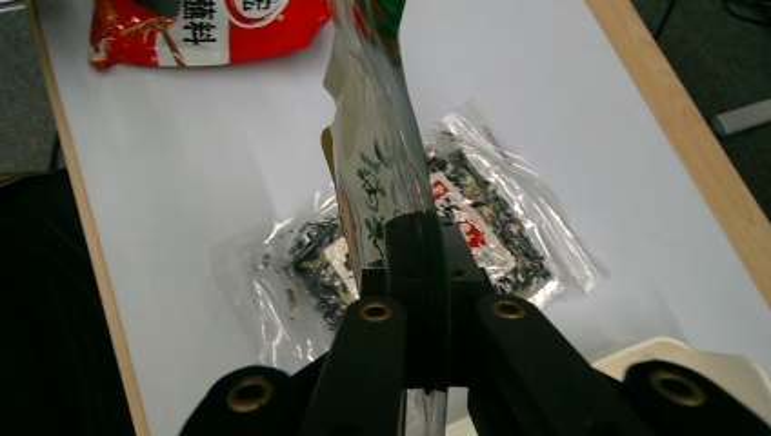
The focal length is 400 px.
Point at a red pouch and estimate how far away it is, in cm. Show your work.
Position in the image: (148, 31)
Endpoints: (91, 35), (313, 35)
Size in the image = 313 - 91 = 222 px
True size ≈ 18.0 cm
Depth = focal length · true size / size in the image = 400 · 18.0 / 222 = 32.4 cm
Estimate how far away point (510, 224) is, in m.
0.326
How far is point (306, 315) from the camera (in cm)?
29.2
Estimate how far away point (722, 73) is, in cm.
129.0
